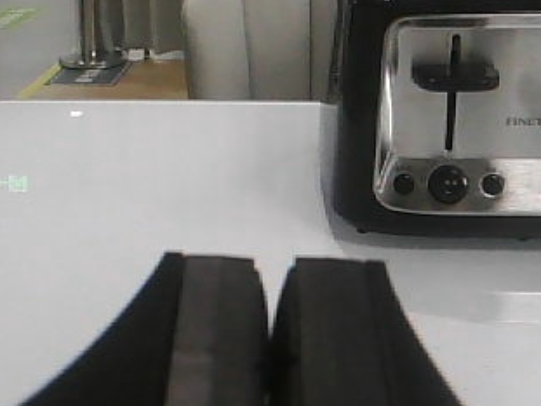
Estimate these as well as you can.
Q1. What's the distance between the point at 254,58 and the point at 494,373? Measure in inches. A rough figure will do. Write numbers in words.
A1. Forty-five inches

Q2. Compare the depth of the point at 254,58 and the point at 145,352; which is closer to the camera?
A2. The point at 145,352

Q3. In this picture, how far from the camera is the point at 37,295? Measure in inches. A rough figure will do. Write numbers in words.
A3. Twenty-two inches

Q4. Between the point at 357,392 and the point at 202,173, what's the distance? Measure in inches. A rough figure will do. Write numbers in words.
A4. Twenty-six inches

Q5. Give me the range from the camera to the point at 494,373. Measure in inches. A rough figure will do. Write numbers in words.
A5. Eighteen inches

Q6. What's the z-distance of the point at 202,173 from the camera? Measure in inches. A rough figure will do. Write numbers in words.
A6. Twenty-nine inches

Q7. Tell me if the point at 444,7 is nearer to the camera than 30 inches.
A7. Yes

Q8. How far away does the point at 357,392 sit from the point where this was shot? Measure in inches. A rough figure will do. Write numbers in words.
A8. Three inches

